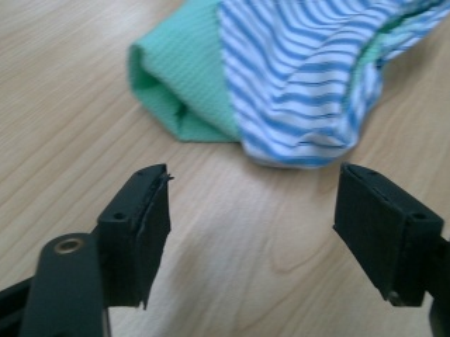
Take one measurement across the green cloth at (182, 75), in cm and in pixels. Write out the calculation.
True size ≈ 4.8 cm
Edges: (130, 83), (223, 69)
Size in pixels = √((223 - 130)² + (83 - 69)²) = 94 px
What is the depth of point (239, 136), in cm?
14.8
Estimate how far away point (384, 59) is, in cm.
15.4
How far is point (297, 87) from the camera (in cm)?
15.2
